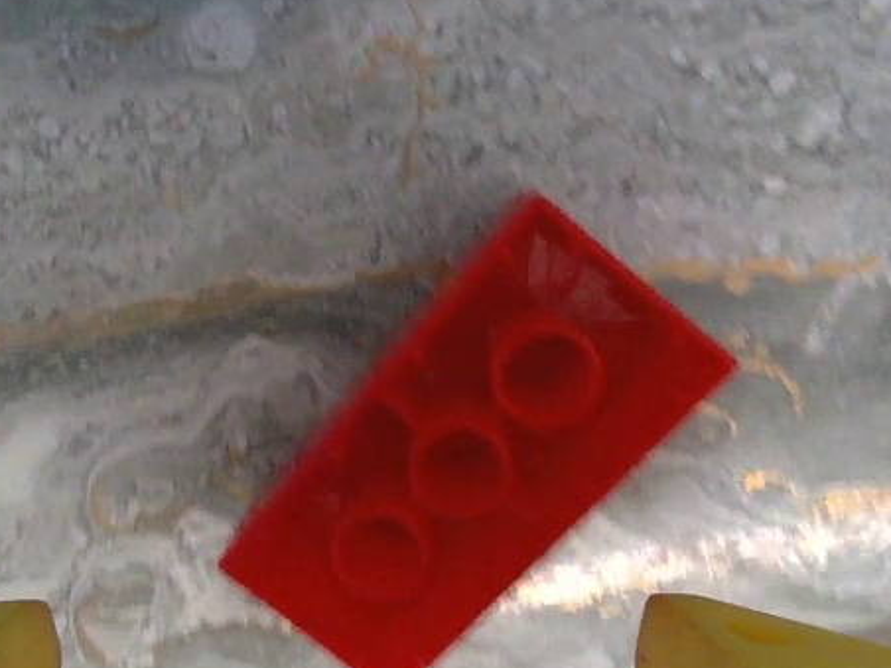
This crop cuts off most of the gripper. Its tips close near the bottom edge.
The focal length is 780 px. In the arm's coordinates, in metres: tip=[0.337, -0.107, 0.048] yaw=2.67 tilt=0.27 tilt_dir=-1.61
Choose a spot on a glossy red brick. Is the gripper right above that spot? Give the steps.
Glossy red brick: pixel (478, 440)
Where the gripper would land: (354, 592)
Error right in the image ≈ 0.016 m
Error up in the image ≈ 0.022 m
Image right, in the arm's axes = (cos(yaw), sin(yaw)) = (cos(2.67), sin(2.67)) = (-0.891, 0.454)
Image up, in the arm's axes = (-sin(yaw), cos(yaw)) = (-0.454, -0.891)
Move = error right × image right + error up × image up = 0.016 × (-0.891, 0.454) + 0.022 × (-0.454, -0.891) = (-0.024, -0.012) m
Goal = tip + move = (0.337, -0.107) + (-0.024, -0.012) = (0.313, -0.119) m
Distance to move = √((-0.024)² + (-0.012)²) = 0.027 m
Lined up (within 0.02 m)? 0.027 ≥ 0.02, so no
